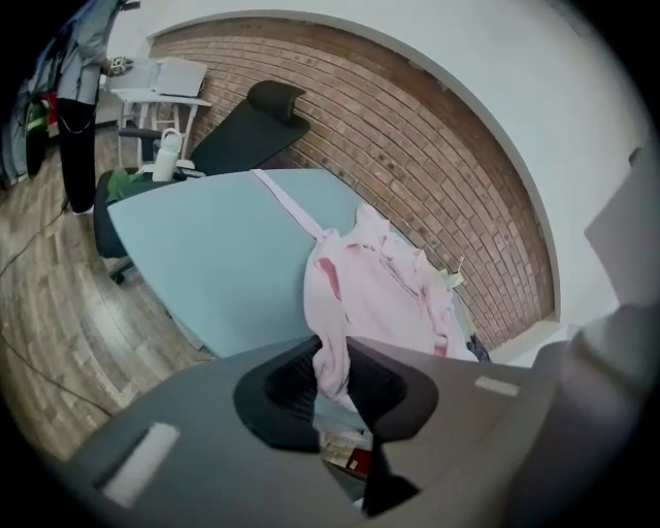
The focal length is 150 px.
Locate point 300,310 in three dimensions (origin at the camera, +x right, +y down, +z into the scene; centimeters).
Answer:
(-3.3, 5.6, 17.3)

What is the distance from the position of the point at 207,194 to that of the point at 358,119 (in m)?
0.738

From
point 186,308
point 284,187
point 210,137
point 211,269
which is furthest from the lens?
point 210,137

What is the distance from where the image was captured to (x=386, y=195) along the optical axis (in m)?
0.708

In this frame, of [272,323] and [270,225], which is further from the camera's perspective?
[270,225]

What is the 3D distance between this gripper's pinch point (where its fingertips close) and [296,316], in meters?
0.071

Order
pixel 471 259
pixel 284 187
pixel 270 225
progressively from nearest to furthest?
1. pixel 270 225
2. pixel 284 187
3. pixel 471 259

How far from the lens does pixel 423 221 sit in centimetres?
71.2

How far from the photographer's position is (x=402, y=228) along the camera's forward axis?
763 mm

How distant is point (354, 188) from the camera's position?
736 millimetres

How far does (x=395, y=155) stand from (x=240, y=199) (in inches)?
27.63

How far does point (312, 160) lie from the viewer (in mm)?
716

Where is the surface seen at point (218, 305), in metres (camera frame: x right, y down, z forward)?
(-0.102, 0.040, 0.123)

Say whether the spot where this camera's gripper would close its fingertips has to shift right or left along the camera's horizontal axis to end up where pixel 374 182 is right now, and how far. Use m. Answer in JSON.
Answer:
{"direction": "right", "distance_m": 0.214}

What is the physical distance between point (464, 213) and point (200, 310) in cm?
98.6

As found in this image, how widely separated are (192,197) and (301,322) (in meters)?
0.227

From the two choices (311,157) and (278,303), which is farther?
(311,157)

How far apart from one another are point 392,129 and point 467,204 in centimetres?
51.0

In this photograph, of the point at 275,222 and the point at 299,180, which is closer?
the point at 275,222

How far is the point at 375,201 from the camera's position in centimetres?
73.8

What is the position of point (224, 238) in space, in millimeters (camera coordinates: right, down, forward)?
(-128, -29, 169)

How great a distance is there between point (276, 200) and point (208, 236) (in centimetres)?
16.3

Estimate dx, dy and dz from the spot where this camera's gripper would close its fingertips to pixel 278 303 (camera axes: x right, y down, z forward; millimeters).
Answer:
(-63, -8, 53)

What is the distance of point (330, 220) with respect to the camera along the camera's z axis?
0.354 m

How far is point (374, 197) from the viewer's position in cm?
72.9

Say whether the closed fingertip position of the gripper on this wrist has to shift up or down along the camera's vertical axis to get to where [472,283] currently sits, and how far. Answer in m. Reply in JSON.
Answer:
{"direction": "down", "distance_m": 0.080}

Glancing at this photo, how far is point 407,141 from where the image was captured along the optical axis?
553mm
